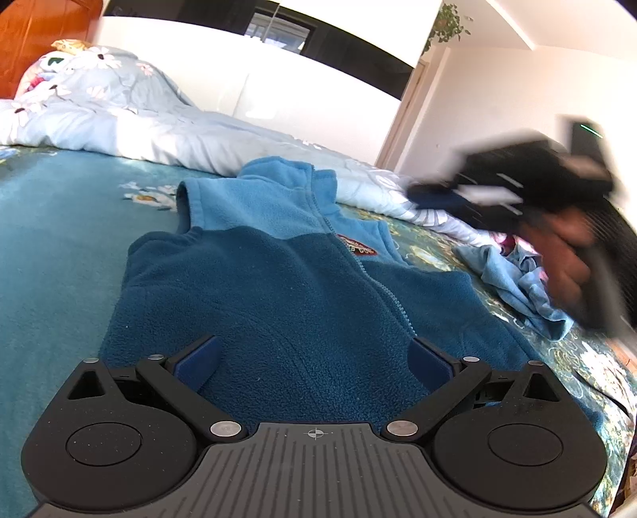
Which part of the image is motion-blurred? The hand and black device at right
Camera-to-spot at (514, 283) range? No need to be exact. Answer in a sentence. The spot at (514, 283) appears at a camera distance of 16 inches.
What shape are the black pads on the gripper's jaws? Rounded, with circular centres
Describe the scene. A two-tone blue fleece garment lies on a bed in a bright room, with rumpled pale blue bedding behind it. A black gripper is at the bottom edge, and a blurred hand with a black device is at the right. Glossy white and black panels stand in the background.
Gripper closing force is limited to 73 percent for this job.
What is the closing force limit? 73 percent
